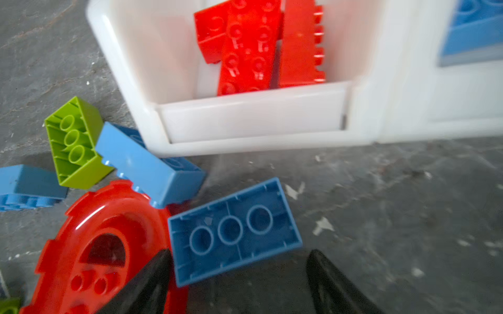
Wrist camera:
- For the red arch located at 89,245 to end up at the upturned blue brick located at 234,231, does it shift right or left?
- right
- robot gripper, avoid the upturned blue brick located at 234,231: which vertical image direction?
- down
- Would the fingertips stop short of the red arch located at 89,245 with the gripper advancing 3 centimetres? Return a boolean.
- false
